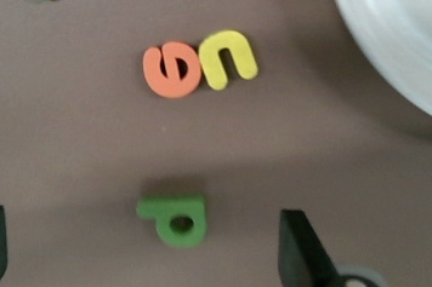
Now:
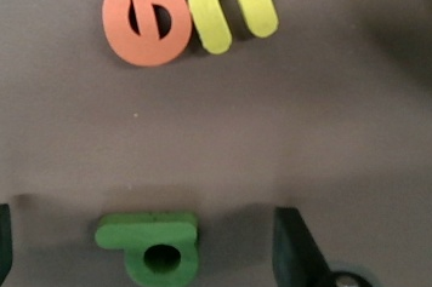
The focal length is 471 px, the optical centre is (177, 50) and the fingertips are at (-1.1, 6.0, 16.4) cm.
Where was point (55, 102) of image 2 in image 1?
[110, 121]
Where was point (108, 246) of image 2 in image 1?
[145, 217]
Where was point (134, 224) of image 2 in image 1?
[162, 201]
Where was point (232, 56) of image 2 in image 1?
[227, 90]
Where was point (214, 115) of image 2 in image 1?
[216, 129]
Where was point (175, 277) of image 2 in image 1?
[190, 238]
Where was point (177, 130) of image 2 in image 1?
[192, 138]
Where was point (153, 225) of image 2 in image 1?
[175, 202]
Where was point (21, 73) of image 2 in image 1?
[88, 102]
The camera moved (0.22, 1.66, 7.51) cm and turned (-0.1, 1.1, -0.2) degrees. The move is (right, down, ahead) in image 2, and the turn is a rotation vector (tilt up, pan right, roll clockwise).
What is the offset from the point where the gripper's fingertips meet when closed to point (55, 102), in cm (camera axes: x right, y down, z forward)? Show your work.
Same point in image 1: (110, 121)
Lens distortion: small
Without the rotation = (110, 121) rotated by (0.1, -1.1, 0.2) degrees = (101, 120)
Disparity in x = 101 - 55 = 46 px
Pixels from centre = 101 - 177 = -76 px
Depth = (focal length * move right - pixels from centre * move ahead) / disparity = (471 * 0.22 - (-76) * 7.51) / 46 = (103.62 - (-570.76)) / 46 = 674.38 / 46 = 14.7 cm
Right of the camera = (x - centre x) * depth / focal length = (55 - 177) * 14.7 / 471 = -3.8 cm
Down from the camera = (y - centre y) * depth / focal length = (102 - 50) * 14.7 / 471 = 1.6 cm
Offset = (right, down, depth) - fingertips = (-3.8, 1.6, 14.7) - (-1.1, 6.0, 16.4) = (-2.7, -4.4, -1.7) cm
Between the fingers? no
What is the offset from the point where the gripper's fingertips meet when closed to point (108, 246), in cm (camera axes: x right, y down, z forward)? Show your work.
Same point in image 1: (145, 217)
Lens distortion: small
Without the rotation = (145, 217) rotated by (0.1, -1.1, 0.2) degrees = (135, 216)
Disparity in y = 216 - 246 = -30 px
Pixels from centre = 216 - 50 = 166 px
Depth = (focal length * move down - pixels from centre * move ahead) / disparity = (471 * 1.66 - 166 * 7.51) / (-30) = (781.86 - 1246.66) / (-30) = -464.8 / (-30) = 15.5 cm
Right of the camera = (x - centre x) * depth / focal length = (108 - 177) * 15.5 / 471 = -2.3 cm
Down from the camera = (y - centre y) * depth / focal length = (246 - 50) * 15.5 / 471 = 6.5 cm
Offset = (right, down, depth) - fingertips = (-2.3, 6.5, 15.5) - (-1.1, 6.0, 16.4) = (-1.2, 0.5, -0.9) cm
Between the fingers? yes
